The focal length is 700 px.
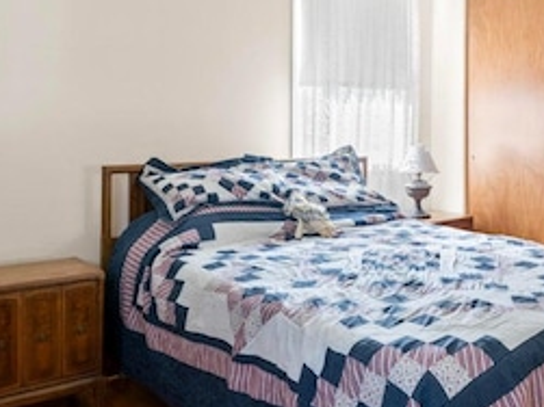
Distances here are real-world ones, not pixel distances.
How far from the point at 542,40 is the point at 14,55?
2774 millimetres

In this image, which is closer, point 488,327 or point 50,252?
point 488,327

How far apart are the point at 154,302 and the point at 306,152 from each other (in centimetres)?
147

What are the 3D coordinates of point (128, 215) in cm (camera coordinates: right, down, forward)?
(-66, 4, 359)

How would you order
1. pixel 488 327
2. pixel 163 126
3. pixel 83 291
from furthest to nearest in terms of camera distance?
pixel 163 126
pixel 83 291
pixel 488 327

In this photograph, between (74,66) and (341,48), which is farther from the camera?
(341,48)

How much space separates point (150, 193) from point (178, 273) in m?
0.70

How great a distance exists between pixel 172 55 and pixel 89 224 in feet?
3.00

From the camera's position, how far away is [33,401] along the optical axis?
9.63 feet

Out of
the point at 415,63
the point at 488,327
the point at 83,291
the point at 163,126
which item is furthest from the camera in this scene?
the point at 415,63

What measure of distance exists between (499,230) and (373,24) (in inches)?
60.5

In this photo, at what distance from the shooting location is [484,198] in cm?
438

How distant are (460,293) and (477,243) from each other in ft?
2.79

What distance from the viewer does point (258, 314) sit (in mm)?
2287

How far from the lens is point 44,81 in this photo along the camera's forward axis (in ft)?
11.0

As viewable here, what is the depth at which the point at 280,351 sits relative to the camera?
215 centimetres

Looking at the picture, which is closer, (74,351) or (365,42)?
(74,351)

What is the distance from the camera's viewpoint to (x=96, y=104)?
348 cm

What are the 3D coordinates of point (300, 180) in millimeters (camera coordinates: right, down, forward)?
(153, -118, 3488)

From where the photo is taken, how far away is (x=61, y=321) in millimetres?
2991

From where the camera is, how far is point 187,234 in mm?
3040

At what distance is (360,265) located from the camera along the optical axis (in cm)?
264

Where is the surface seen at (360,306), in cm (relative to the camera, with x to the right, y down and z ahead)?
(28, 31, 213)
